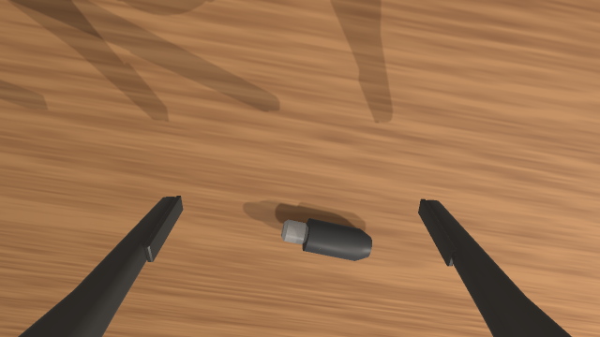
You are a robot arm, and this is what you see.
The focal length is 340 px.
What's the distance between point 55,170 and the plug at 328,239? Round it. Reply in plain English.
Answer: Best guess: 16 cm.
Is the plug at 328,239 less than 40 cm away from where the picture was taken? Yes or no?
Answer: yes
Need depth of point 402,280 from the camera. Round it. Reply in plain English.
Answer: I'd estimate 22 cm.
How far does point 170,272 lie from the point of view of this shot? Round it. Reply in plain English.
Answer: About 22 cm.
Is the gap between the camera and point 487,56 smaller than 8 cm? Yes or no?
Answer: no
Camera-to-point 193,203 range? Round it. Reply in plain English.
Answer: Approximately 20 cm.
Distance from camera to point 55,170: does it exceed 14 cm? Yes or no?
Answer: yes
Point 487,56 to point 402,280, how far? Round it. Reply in plain English.
Answer: The distance is about 14 cm.
